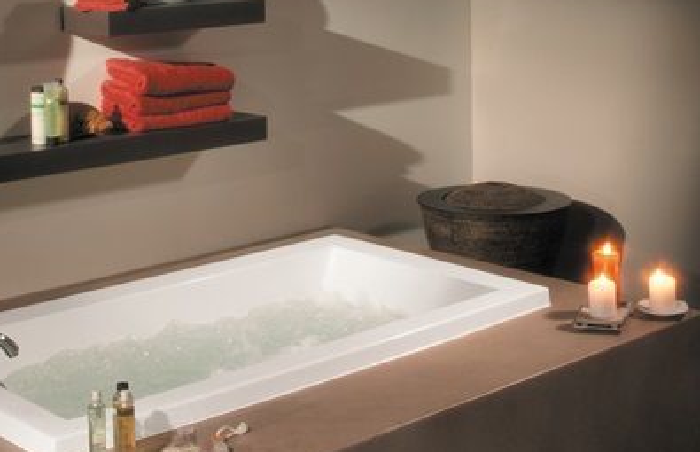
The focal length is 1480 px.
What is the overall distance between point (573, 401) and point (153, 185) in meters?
1.37

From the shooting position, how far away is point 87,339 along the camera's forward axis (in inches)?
141

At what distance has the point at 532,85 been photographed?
4.71 metres

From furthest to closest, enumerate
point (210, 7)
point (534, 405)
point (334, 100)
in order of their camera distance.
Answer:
point (334, 100) > point (210, 7) > point (534, 405)

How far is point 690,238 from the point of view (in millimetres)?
4330

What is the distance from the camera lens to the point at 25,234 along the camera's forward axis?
3710 mm

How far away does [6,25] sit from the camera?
3587mm

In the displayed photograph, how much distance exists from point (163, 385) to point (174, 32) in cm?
104

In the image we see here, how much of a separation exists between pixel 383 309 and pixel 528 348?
0.73 metres

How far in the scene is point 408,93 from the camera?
15.4ft

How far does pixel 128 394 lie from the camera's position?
8.68ft

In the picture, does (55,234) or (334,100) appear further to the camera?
(334,100)

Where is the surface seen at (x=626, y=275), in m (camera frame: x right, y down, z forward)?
(0.84, 0.15, 4.53)

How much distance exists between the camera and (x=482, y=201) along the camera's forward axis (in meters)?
4.33

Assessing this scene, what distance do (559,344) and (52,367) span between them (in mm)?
1169

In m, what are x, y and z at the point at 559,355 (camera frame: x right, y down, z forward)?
(0.46, 0.28, 3.26)

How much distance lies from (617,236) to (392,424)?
73.1 inches

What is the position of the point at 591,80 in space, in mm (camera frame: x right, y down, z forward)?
(732, -442, 4528)

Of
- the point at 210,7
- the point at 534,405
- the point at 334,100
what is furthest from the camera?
the point at 334,100

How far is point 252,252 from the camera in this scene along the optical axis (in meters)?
4.13

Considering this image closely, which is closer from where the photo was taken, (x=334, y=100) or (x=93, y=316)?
(x=93, y=316)

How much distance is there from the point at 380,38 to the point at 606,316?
1498mm

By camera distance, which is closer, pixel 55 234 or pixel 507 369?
pixel 507 369
